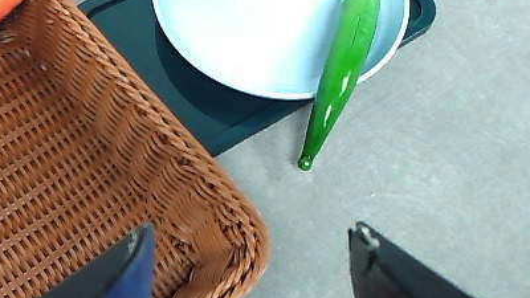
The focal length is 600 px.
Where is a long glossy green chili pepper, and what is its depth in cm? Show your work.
Location: (359, 3)
Endpoints: (322, 74), (355, 83)
Size in the image = sqrt((355 - 322)^2 + (83 - 74)^2) = 34 px
Physical size: about 2.4 cm
Distance from the camera = focal length * physical size / size in the image = 600 * 2.4 / 34 = 42.4 cm
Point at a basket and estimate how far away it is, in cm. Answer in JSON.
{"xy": [89, 160], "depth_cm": 40.5}
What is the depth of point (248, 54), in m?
0.460
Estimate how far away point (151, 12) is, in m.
0.472
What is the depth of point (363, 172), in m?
0.425
